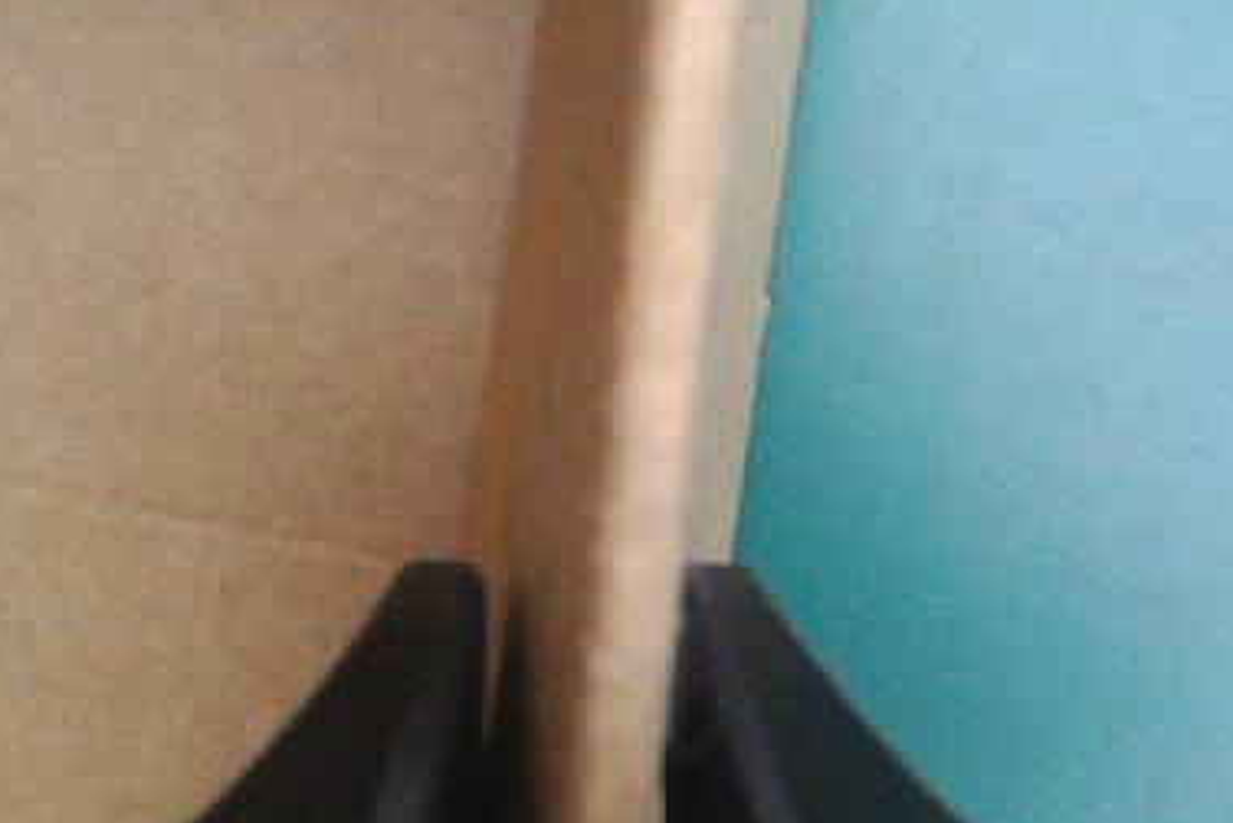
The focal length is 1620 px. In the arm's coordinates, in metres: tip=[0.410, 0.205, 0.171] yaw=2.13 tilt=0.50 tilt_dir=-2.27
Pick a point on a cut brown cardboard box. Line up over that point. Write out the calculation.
Cut brown cardboard box: pixel (142, 168)
Where the gripper would land: (575, 680)
Error right in the picture ≈ -0.065 m
Error up in the picture ≈ 0.050 m
Picture right, in the arm's axes = (cos(yaw), sin(yaw)) = (cos(2.13), sin(2.13)) = (-0.531, 0.848)
Picture up, in the arm's axes = (-sin(yaw), cos(yaw)) = (-0.848, -0.531)
Move = error right × picture right + error up × picture up = -0.065 × (-0.531, 0.848) + 0.050 × (-0.848, -0.531) = (-0.008, -0.082) m
New position = tip + move = (0.410, 0.205) + (-0.008, -0.082) = (0.402, 0.123) m
Distance to move = √((-0.008)² + (-0.082)²) = 0.082 m
Lined up before moving (within 0.02 m)? 0.082 ≥ 0.02, so no
